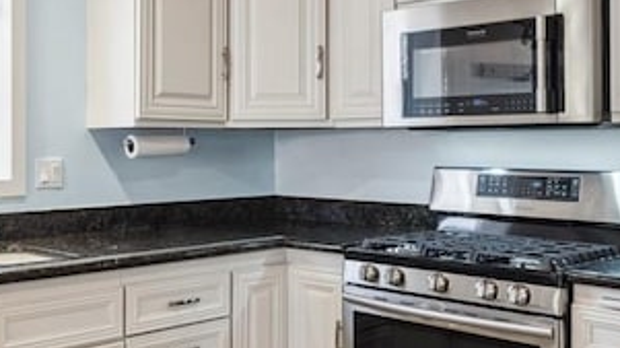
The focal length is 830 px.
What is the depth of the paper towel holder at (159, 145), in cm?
329.5
